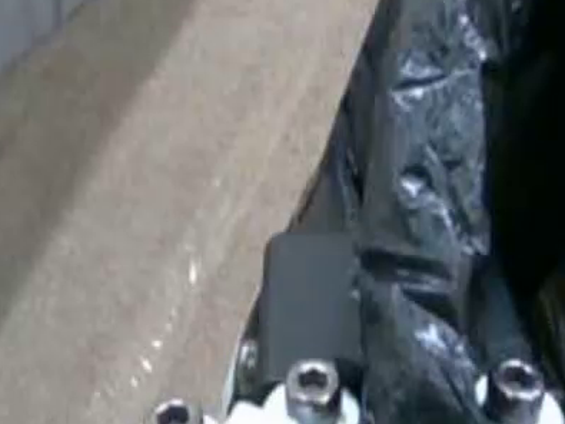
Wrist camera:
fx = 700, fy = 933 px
### What distance is point (x=220, y=328) from the camera at?
(1) 60.3 centimeters
(2) 115.4 centimeters
(1)

### Guess how far point (x=351, y=254) is from the lens.
(1) 11.2 centimeters
(2) 17.8 centimeters
(1)

### Can you tell how far point (x=198, y=304) is from the camera?
(1) 61.1 centimeters
(2) 122.5 centimeters
(3) 245.5 centimeters
(1)

